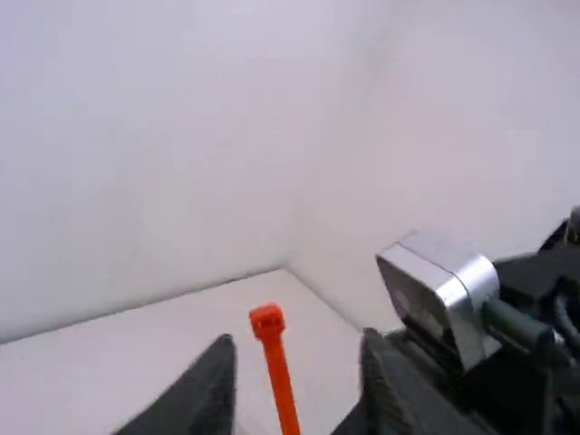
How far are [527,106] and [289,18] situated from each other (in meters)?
0.524

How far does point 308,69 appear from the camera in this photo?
2.399 ft

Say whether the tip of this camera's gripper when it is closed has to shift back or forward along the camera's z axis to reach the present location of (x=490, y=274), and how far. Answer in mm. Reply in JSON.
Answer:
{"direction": "forward", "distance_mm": 19}

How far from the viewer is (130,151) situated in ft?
1.729

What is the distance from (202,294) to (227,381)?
2.538ft

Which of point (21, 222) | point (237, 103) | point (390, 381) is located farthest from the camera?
point (237, 103)

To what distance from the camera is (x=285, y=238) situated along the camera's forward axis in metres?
1.035

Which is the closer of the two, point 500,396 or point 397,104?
point 500,396

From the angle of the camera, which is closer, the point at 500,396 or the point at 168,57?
the point at 500,396

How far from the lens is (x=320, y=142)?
35.88 inches

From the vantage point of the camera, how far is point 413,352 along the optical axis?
17.0 cm

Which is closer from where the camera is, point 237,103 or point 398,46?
point 237,103

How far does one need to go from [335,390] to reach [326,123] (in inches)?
24.30

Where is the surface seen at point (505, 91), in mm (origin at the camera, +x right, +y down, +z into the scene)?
(447, -280, 755)

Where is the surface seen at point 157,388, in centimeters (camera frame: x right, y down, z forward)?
(-22.4, 26.6, 55.9)

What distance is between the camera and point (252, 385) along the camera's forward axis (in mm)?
651

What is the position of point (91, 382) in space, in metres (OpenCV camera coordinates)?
(-0.305, 0.240, 0.518)

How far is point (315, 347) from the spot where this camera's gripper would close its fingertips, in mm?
789

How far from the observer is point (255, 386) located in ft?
2.136

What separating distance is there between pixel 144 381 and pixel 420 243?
1.862ft

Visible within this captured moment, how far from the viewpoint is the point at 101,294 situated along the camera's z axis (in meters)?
0.625

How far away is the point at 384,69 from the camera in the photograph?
0.899 m

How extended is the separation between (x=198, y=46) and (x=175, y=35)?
4.1 centimetres

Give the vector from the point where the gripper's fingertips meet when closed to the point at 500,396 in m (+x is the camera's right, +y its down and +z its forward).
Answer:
(0.083, 0.037, 0.049)

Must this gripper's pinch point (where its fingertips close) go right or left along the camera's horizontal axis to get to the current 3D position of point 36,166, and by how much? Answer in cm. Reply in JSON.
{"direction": "left", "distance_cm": 32.8}

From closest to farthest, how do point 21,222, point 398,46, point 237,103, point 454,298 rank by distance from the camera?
point 454,298 < point 21,222 < point 237,103 < point 398,46

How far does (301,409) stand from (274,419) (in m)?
0.068
